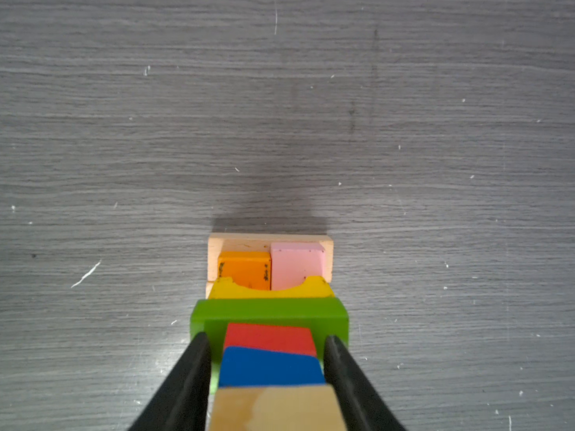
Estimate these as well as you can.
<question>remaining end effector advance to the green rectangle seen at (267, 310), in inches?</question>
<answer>Around 0.5 inches to go.</answer>
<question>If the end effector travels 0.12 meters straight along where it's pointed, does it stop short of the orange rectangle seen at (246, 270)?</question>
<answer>nope</answer>
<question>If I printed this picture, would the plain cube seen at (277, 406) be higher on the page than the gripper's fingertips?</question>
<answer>Nope.</answer>
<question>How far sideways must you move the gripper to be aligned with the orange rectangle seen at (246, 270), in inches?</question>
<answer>Close to 0.5 inches to the left.</answer>
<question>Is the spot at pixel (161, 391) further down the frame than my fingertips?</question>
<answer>Yep.</answer>
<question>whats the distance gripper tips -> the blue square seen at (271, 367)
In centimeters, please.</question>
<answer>Close to 1.7 centimeters.</answer>
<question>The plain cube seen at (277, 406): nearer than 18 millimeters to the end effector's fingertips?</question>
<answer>nope</answer>
